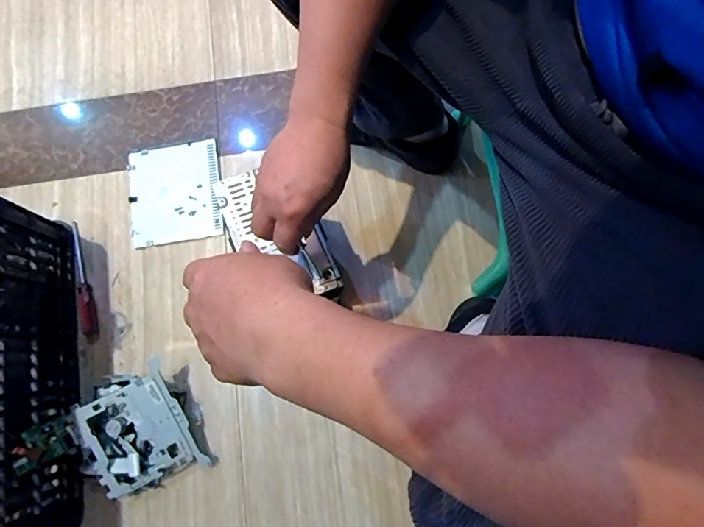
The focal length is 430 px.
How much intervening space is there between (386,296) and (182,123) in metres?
0.484

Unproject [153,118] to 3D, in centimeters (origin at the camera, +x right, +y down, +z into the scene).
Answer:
(-36.1, -26.4, 78.2)

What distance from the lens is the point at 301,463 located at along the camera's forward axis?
649mm

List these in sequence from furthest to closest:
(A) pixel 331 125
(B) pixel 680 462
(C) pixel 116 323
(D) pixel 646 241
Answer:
(C) pixel 116 323, (A) pixel 331 125, (D) pixel 646 241, (B) pixel 680 462

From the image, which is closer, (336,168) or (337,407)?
(337,407)

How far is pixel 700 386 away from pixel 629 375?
0.023 meters

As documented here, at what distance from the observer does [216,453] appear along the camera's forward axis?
0.657 m

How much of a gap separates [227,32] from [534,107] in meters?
0.666

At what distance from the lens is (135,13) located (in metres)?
0.833

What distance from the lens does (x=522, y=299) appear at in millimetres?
301

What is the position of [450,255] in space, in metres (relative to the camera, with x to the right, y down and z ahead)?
(0.160, -0.014, 0.701)

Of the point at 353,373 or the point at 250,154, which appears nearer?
the point at 353,373

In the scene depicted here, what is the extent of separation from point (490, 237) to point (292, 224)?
0.449 m

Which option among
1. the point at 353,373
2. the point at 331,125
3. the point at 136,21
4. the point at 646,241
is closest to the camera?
the point at 353,373

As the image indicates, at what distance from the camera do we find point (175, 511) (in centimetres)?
64.4

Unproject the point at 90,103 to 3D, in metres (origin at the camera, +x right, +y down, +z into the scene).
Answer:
(-0.481, -0.295, 0.793)

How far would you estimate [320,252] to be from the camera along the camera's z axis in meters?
0.519

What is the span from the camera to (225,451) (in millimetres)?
655

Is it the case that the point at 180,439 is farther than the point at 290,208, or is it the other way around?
the point at 180,439

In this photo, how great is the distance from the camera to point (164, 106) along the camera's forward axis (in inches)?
30.98

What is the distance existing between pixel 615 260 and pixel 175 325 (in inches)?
24.53

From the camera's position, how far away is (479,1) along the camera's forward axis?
0.368 metres

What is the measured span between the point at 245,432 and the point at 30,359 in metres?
0.320
